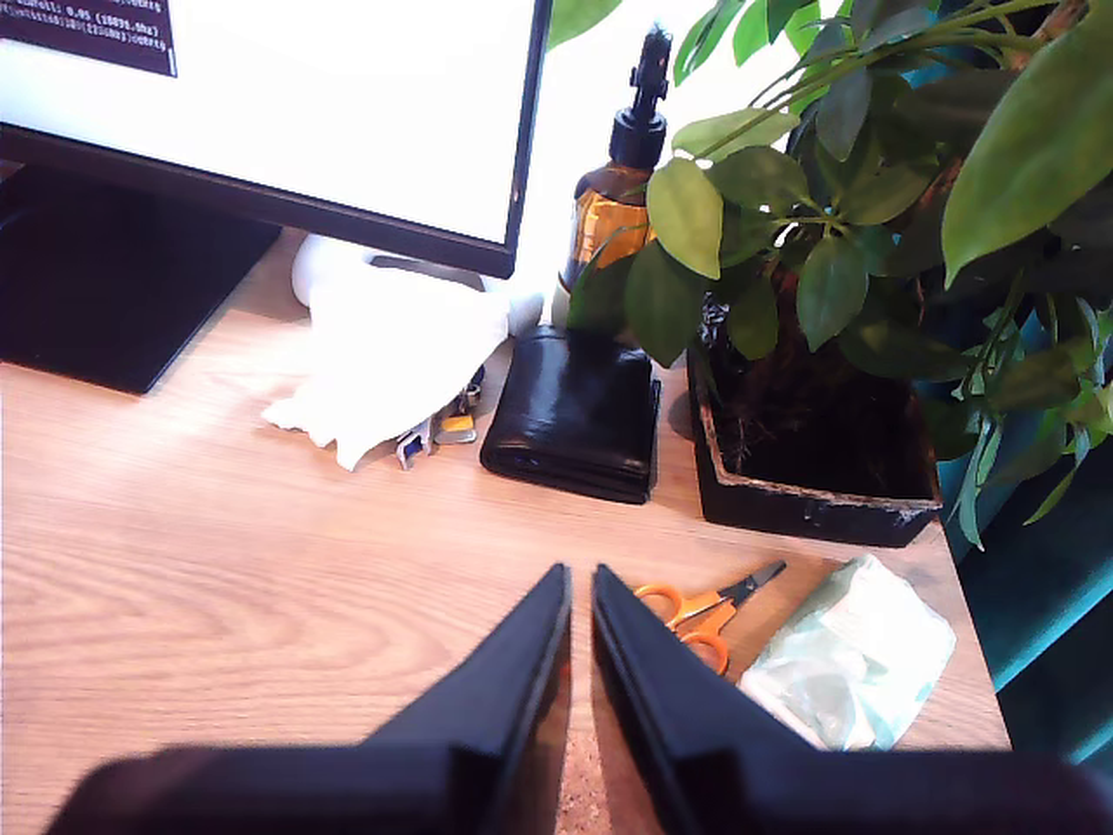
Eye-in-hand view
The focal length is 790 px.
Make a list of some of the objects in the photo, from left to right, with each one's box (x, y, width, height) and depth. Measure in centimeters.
1. computer monitor: [0, 0, 551, 390], 36.5 cm
2. crumpled plastic packet: [263, 259, 248, 212], 43.4 cm
3. black leather wallet: [480, 327, 179, 176], 44.8 cm
4. amber spray bottle: [553, 24, 118, 303], 45.5 cm
5. potted green plant: [570, 0, 543, 544], 29.6 cm
6. orange-handled scissors: [635, 560, 151, 115], 39.8 cm
7. crumpled plastic packet: [739, 553, 216, 197], 35.5 cm

